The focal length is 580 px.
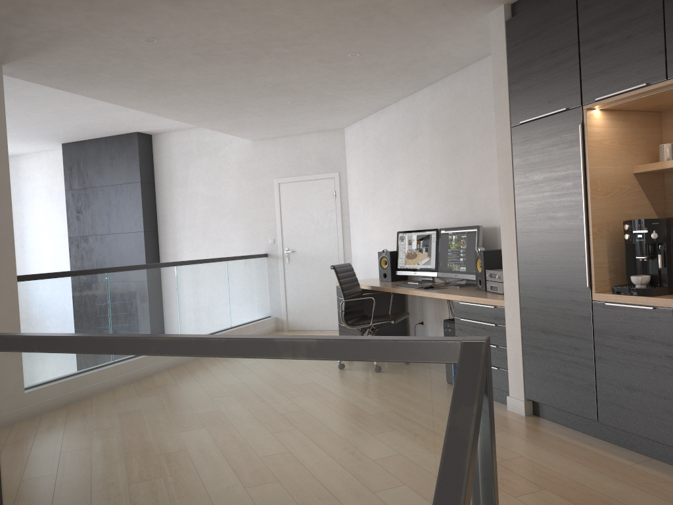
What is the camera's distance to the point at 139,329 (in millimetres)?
5798

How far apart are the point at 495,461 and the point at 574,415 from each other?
259cm

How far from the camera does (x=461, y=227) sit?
5.19 meters

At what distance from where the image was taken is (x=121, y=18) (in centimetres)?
367

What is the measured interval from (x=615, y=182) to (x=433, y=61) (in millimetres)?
2188

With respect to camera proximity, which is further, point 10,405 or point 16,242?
point 16,242

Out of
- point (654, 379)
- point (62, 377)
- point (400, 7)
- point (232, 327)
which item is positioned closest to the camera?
point (62, 377)

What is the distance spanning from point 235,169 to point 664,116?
598 cm

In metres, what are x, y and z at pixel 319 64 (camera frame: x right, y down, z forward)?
(-0.14, -1.57, 4.85)

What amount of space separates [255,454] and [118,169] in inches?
320

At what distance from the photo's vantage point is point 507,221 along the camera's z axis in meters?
3.90

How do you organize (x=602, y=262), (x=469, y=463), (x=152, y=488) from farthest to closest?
1. (x=602, y=262)
2. (x=152, y=488)
3. (x=469, y=463)

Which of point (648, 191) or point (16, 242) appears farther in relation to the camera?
point (16, 242)

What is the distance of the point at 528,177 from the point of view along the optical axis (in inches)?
145

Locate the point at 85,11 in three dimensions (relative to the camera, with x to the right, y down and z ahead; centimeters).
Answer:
(-152, -146, 353)

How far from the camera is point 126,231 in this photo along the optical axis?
876 centimetres

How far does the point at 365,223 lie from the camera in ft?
24.0

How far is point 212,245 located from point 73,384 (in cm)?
698

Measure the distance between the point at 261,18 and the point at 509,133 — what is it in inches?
70.3

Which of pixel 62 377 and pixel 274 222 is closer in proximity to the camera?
pixel 62 377

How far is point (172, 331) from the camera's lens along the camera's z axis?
6264 millimetres

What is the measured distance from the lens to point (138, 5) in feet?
11.4

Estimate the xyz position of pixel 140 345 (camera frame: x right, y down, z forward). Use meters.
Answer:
(-0.52, 0.25, 1.55)
